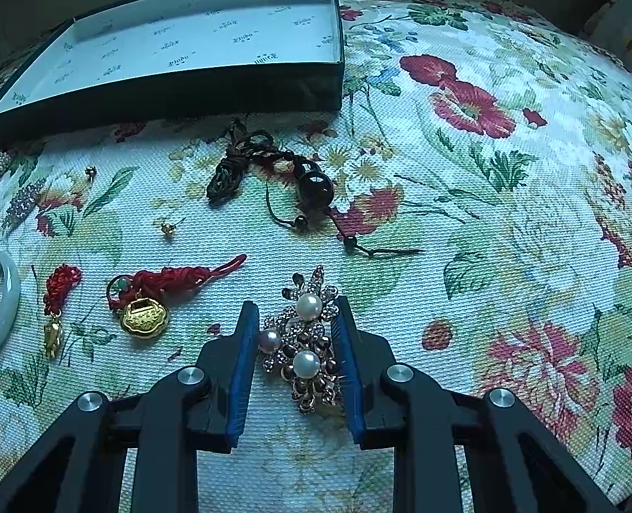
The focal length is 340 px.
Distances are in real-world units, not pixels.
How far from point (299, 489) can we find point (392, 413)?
6.5 centimetres

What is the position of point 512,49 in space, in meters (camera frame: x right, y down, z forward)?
(0.203, -0.200, 0.251)

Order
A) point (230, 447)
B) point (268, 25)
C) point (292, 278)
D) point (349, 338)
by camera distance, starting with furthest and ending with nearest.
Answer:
point (268, 25)
point (292, 278)
point (349, 338)
point (230, 447)

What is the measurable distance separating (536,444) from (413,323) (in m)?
0.083

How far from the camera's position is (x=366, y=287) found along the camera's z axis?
143mm

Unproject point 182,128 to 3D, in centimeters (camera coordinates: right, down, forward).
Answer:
(-8.4, -8.1, 19.3)

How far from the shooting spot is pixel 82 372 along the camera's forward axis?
0.122 meters

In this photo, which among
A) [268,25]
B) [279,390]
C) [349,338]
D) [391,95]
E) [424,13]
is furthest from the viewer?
[424,13]

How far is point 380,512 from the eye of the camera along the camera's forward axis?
0.326 ft

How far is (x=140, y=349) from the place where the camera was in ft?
0.425

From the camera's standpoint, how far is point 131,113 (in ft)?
0.626

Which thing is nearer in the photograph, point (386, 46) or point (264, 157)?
point (264, 157)

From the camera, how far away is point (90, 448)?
50 mm

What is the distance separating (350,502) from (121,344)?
115 mm

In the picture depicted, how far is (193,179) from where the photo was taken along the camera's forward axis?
17.2 cm

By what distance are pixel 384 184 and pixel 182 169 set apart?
11.1 cm

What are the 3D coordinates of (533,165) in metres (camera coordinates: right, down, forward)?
(0.138, -0.053, 0.176)

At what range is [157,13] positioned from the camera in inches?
11.14

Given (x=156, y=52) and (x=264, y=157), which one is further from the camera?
(x=156, y=52)

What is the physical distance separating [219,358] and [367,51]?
0.249 meters

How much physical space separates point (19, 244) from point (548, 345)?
0.976 feet

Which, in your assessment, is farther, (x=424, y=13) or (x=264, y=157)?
(x=424, y=13)

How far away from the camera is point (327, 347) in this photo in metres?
0.121
